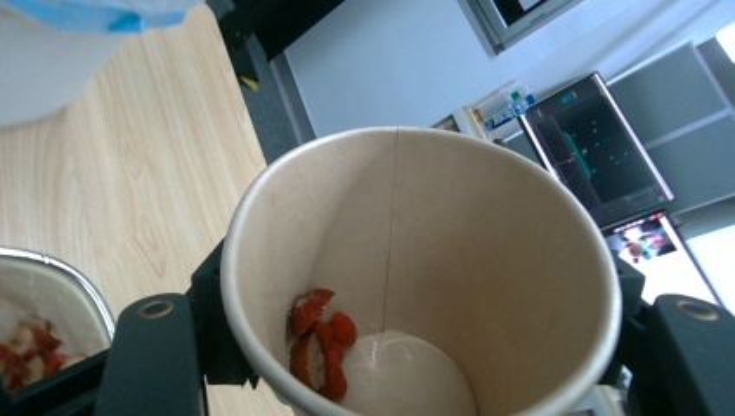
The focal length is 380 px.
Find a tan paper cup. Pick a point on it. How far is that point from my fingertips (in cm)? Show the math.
Where the fingertips would meet: at (396, 229), depth: about 11.2 cm
Tan paper cup: at (409, 219), depth: about 11.8 cm
Forward = object depth - fingertip depth = 11.8 - 11.2 = 0.6 cm
Right of the fingertips: about 0.5 cm
Down from the fingertips: about -0.3 cm
Distance = sqrt(forward^2 + right^2 + down^2) = sqrt(0.6^2 + 0.5^2 + (-0.3)^2) = 0.8 cm
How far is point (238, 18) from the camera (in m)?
1.48
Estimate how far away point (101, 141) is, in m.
0.34
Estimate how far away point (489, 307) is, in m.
0.11
